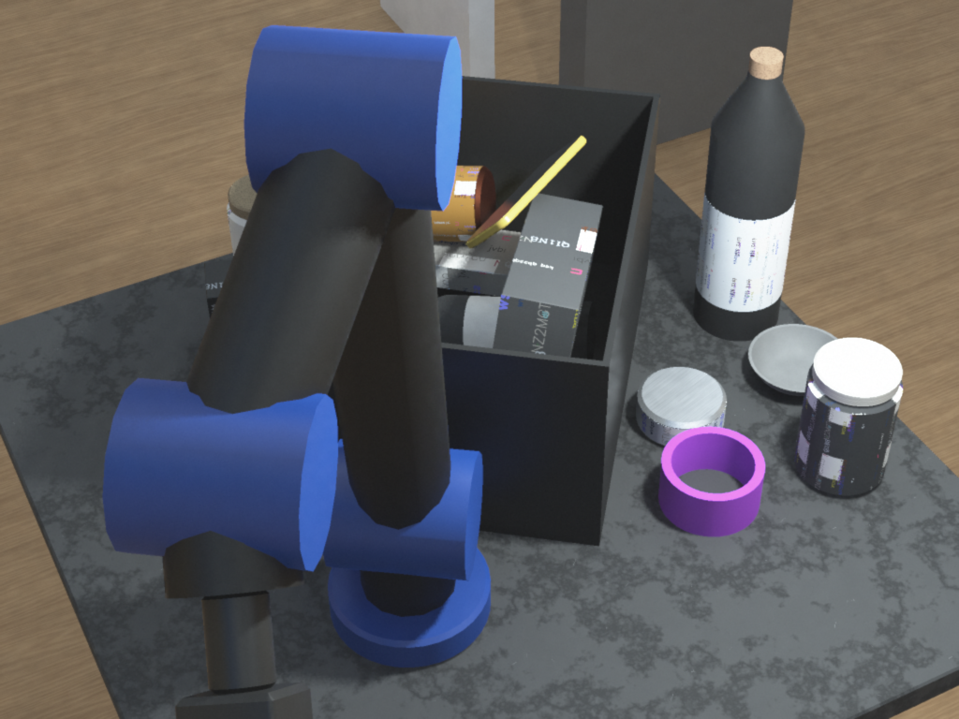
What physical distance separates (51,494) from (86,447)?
64mm

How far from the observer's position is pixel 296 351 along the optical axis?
97.8 centimetres

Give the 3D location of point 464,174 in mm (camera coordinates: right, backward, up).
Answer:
(-15, -1613, 179)

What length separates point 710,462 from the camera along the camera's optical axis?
1.56 metres

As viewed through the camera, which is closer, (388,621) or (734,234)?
(388,621)

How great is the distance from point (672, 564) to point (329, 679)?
1.054 ft

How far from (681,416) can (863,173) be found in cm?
163.9

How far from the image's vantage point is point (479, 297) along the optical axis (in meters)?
1.56

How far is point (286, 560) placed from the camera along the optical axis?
97.1 centimetres

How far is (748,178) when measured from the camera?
61.53 inches

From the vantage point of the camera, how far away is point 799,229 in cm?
295.6

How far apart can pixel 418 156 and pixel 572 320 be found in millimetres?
438

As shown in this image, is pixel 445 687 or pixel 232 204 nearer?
pixel 445 687

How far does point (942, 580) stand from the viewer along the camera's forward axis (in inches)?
57.71

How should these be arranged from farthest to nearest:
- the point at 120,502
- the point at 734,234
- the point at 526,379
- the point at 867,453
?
1. the point at 734,234
2. the point at 867,453
3. the point at 526,379
4. the point at 120,502

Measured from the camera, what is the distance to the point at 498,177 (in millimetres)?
1738

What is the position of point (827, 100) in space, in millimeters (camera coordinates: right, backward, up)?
(678, -3252, 504)

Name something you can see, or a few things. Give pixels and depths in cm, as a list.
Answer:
- jar (848,417): 146.7 cm
- phone (525,193): 154.0 cm
